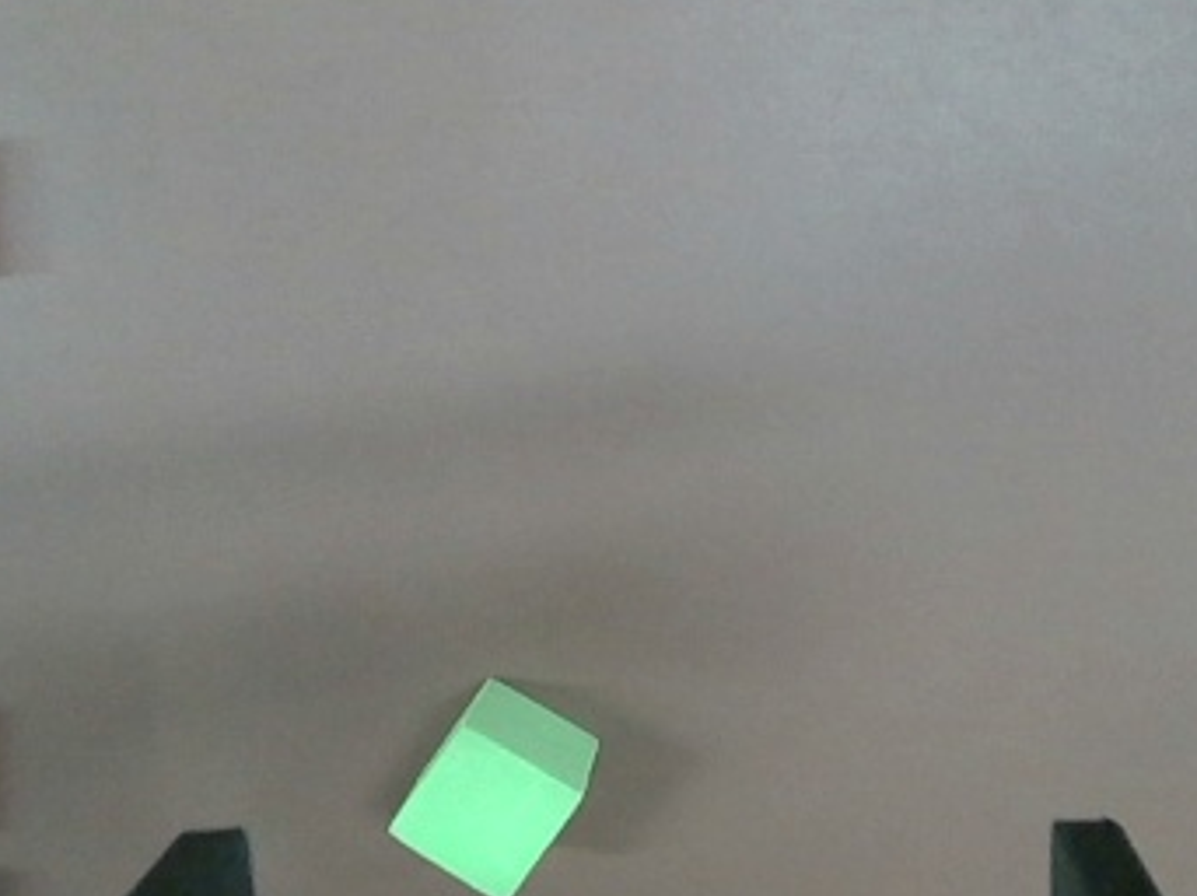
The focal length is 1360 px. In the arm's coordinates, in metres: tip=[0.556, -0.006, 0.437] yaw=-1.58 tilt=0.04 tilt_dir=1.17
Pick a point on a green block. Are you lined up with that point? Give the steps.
Green block: pixel (495, 799)
Spot straight below the gripper: (751, 383)
Gap right in the image ~ -0.106 m
Gap up in the image ~ -0.165 m
Image right, in the arm's axes = (cos(yaw), sin(yaw)) = (cos(-1.58), sin(-1.58)) = (-0.009, -1.000)
Image up, in the arm's axes = (-sin(yaw), cos(yaw)) = (1.000, -0.009)
Move = gap right * image right + gap up * image up = -0.106 * (-0.009, -1.000) + (-0.165) * (1.000, -0.009) = (-0.164, 0.107) m
Target = tip + move = (0.556, -0.006) + (-0.164, 0.107) = (0.392, 0.101) m
Length of the move = sqrt((-0.164)**2 + 0.107**2) = 0.196 m
Lined up (within 0.02 m)? 0.196 >= 0.02, so no
